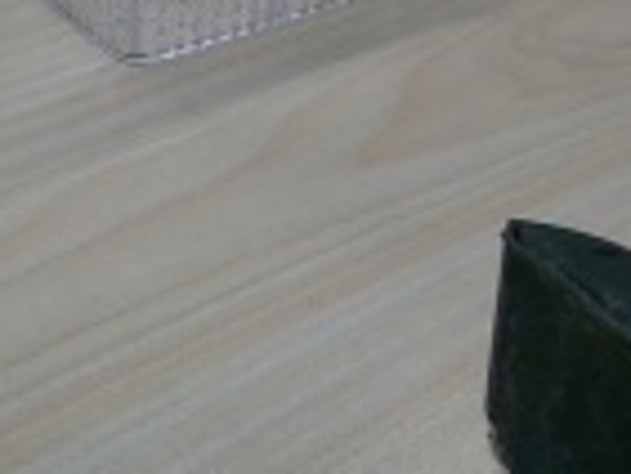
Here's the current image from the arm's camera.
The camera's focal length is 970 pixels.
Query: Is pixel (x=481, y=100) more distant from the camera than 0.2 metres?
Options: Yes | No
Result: Yes
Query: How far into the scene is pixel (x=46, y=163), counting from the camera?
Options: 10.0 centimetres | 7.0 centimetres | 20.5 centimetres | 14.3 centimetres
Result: 20.5 centimetres
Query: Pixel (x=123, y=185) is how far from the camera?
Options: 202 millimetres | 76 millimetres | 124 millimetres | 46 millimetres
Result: 202 millimetres
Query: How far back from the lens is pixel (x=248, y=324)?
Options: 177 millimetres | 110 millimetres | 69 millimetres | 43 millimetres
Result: 177 millimetres
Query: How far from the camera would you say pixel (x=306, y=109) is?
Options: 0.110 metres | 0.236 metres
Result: 0.236 metres
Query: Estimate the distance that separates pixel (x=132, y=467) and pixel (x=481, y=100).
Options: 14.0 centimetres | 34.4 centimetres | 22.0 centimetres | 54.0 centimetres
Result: 14.0 centimetres
